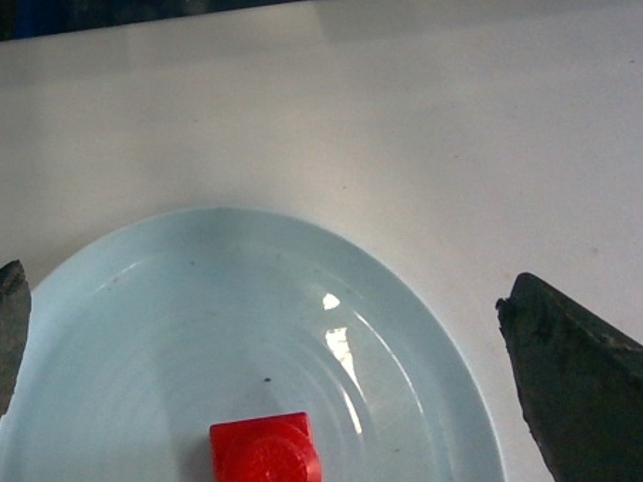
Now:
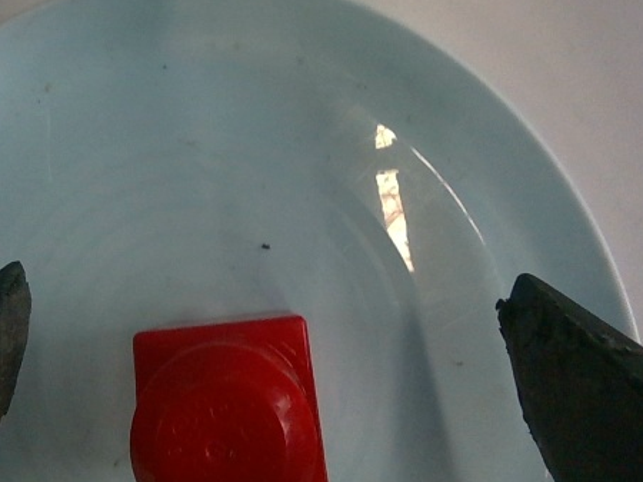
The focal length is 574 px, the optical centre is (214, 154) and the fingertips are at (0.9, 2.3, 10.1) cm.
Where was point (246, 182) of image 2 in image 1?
[251, 336]
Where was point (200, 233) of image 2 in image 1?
[225, 373]
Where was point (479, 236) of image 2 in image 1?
[399, 366]
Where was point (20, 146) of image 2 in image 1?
[99, 320]
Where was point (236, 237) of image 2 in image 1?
[248, 374]
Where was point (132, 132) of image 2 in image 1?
[173, 307]
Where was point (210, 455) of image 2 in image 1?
[269, 476]
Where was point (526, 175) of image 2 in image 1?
[422, 325]
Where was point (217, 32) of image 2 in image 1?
[225, 240]
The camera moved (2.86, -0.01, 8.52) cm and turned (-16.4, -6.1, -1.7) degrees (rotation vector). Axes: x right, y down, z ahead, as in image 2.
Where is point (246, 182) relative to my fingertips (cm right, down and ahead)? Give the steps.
Same point in image 1: (251, 336)
Lens distortion: small
Without the rotation = (251, 336) rotated by (16.4, 6.1, 1.7) degrees = (307, 169)
Shift in x = 307 - 246 = 61 px
Pixels from centre = 307 - 214 = 93 px
Depth = (focal length * move right - pixels from centre * move ahead) / shift = (574 * 2.86 - 93 * 8.52) / 61 = (1641.64 - 792.36) / 61 = 849.28 / 61 = 13.9 cm
Right of the camera = (x - centre x) * depth / focal length = (246 - 214) * 13.9 / 574 = 0.8 cm
Down from the camera = (y - centre y) * depth / focal length = (182 - 154) * 13.9 / 574 = 0.7 cm
Offset = (right, down, depth) - fingertips = (0.8, 0.7, 13.9) - (0.9, 2.3, 10.1) = (-0.1, -1.6, 3.8) cm
Between the fingers? no
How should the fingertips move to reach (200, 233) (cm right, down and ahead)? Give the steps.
Same point in image 1: (225, 373)
Lens distortion: small
Without the rotation = (225, 373) rotated by (16.4, 6.1, 1.7) degrees = (280, 201)
Shift in x = 280 - 200 = 80 px
Pixels from centre = 280 - 214 = 66 px
Depth = (focal length * move right - pixels from centre * move ahead) / shift = (574 * 2.86 - 66 * 8.52) / 80 = (1641.64 - 562.32) / 80 = 1079.32 / 80 = 13.5 cm
Right of the camera = (x - centre x) * depth / focal length = (200 - 214) * 13.5 / 574 = -0.3 cm
Down from the camera = (y - centre y) * depth / focal length = (233 - 154) * 13.5 / 574 = 1.9 cm
Offset = (right, down, depth) - fingertips = (-0.3, 1.9, 13.5) - (0.9, 2.3, 10.1) = (-1.2, -0.4, 3.4) cm
Between the fingers? no
